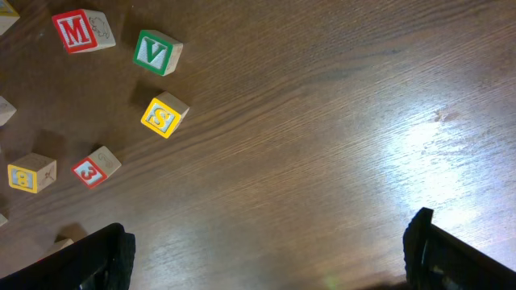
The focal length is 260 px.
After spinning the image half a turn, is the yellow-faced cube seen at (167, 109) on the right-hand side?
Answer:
yes
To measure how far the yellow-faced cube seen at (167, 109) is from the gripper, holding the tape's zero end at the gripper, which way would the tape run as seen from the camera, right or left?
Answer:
left
